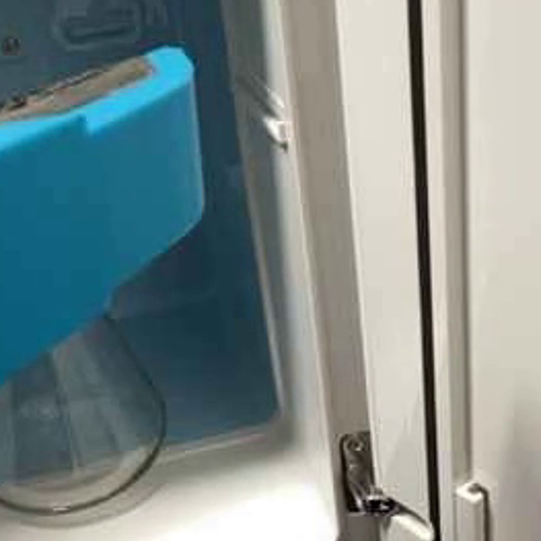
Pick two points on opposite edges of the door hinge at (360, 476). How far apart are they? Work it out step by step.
True size ~ 2.9 cm
Edges: (344, 435), (376, 515)
Apparent size = sqrt((376 - 344)**2 + (515 - 435)**2) = 86 px
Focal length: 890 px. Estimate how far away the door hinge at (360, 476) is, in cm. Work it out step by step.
Distance = focal length * true size / apparent size = 890 * 2.9 / 86 = 30.0 cm
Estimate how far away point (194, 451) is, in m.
0.393
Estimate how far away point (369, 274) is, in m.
0.271
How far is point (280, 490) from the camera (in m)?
0.365
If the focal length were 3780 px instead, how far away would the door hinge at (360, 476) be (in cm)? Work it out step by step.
Distance = focal length * true size / apparent size = 3780 * 2.9 / 86 = 127.5 cm
